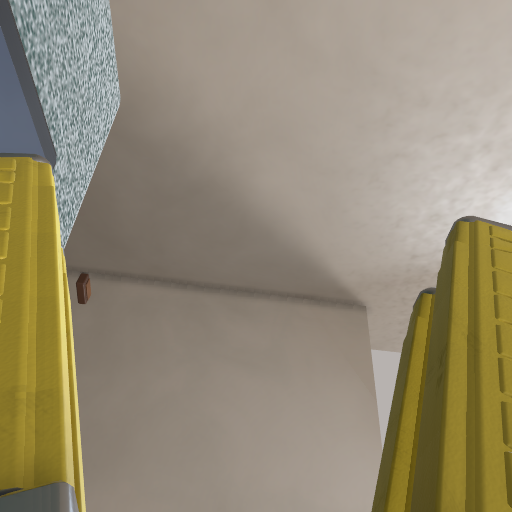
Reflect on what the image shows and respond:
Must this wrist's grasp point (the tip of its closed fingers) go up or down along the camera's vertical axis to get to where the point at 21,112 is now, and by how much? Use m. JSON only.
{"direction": "up", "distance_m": 0.054}

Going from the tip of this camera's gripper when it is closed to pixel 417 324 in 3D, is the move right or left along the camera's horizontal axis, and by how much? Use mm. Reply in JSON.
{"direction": "right", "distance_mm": 53}

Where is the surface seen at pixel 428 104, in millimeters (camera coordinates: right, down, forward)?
(409, -359, 1033)

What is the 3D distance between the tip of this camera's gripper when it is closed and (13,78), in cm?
11.6

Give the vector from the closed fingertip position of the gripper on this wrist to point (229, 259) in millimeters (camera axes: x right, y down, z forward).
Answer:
(-95, 17, 1439)

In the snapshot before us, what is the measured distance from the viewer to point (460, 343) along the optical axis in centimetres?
9.0

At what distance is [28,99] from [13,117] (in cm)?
1.7

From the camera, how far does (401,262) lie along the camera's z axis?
5.080 feet

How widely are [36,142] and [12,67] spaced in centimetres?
3.7

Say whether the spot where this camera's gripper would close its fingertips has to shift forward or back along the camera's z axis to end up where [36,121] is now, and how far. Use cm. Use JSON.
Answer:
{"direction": "forward", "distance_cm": 5.0}

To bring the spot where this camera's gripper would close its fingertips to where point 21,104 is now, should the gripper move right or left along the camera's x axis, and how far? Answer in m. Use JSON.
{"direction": "left", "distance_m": 0.095}

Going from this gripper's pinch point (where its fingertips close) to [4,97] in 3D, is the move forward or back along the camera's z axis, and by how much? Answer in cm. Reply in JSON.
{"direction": "forward", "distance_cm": 1.8}

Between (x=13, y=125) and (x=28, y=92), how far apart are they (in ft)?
0.068

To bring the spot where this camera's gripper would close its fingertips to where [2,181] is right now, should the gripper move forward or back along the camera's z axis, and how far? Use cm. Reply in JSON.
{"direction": "back", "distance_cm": 3.5}

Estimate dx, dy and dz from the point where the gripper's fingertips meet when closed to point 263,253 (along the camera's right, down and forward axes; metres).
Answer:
(0.028, -0.004, 1.399)

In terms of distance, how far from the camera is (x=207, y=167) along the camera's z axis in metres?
1.229

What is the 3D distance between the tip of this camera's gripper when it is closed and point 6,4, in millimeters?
126

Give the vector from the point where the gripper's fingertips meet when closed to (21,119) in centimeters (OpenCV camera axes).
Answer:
(-9.6, -5.2, 3.4)

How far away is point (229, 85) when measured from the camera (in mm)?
1018

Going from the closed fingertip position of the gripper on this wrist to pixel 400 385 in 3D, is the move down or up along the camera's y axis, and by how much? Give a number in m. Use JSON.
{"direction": "down", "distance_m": 0.042}
